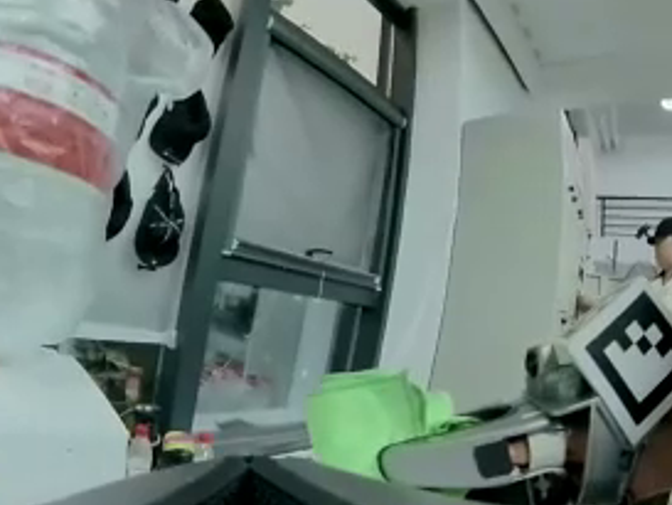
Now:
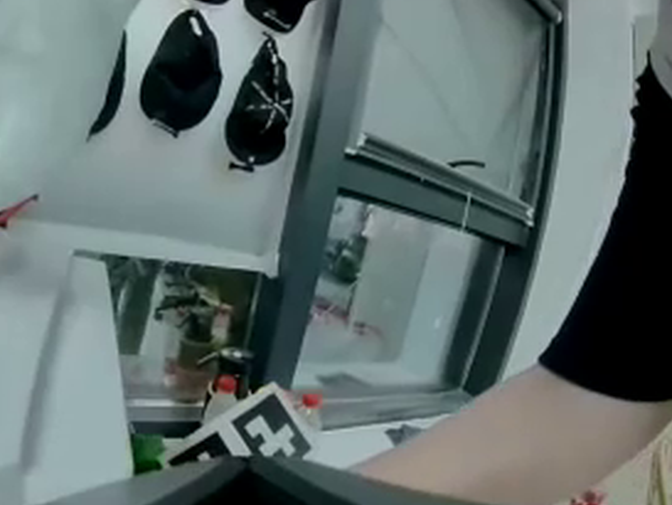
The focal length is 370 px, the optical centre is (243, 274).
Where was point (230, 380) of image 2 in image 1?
[144, 427]
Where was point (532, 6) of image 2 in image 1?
[381, 116]
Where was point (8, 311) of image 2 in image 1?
[64, 386]
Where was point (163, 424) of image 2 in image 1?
hidden
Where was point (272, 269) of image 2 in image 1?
[171, 342]
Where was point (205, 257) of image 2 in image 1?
[118, 334]
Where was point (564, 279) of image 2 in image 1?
[404, 335]
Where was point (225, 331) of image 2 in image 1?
[136, 390]
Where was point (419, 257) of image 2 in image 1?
[297, 318]
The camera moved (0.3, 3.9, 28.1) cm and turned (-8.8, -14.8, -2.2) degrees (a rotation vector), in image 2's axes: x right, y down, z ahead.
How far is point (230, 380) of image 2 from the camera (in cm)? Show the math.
Same point in image 1: (144, 427)
Lens distortion: too large to triangulate
Estimated depth ≈ 68.5 cm
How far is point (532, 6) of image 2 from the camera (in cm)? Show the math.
Same point in image 1: (381, 116)
Lens distortion: too large to triangulate
Estimated depth ≈ 91.4 cm
